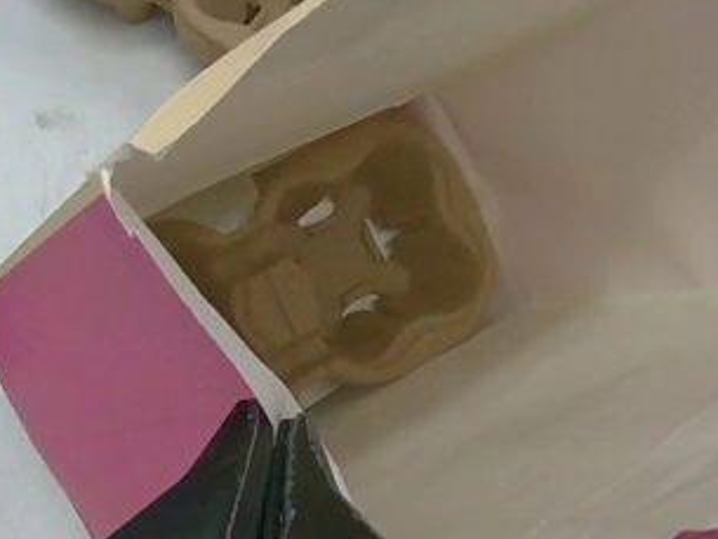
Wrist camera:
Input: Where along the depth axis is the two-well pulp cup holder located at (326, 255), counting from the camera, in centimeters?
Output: 38.0 cm
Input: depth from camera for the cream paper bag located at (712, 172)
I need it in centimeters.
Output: 30.7 cm
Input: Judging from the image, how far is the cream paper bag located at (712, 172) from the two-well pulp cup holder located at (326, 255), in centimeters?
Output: 14.9 cm
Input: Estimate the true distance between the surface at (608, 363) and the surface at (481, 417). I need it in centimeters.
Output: 4.7 cm
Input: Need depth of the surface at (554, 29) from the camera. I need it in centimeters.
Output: 29.9 cm
